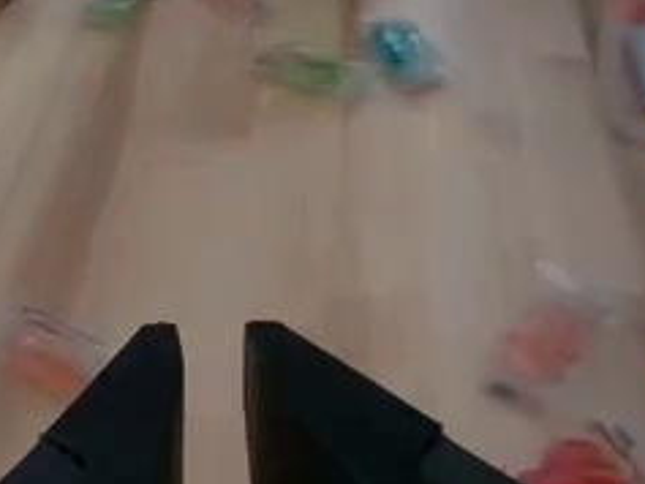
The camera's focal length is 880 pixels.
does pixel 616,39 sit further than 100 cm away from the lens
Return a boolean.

false

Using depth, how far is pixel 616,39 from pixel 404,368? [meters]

0.278 m

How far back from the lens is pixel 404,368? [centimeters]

37.1 cm

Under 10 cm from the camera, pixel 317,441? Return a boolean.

true

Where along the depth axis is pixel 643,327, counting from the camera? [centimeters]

39.9 cm

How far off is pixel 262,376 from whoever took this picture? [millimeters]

92 mm

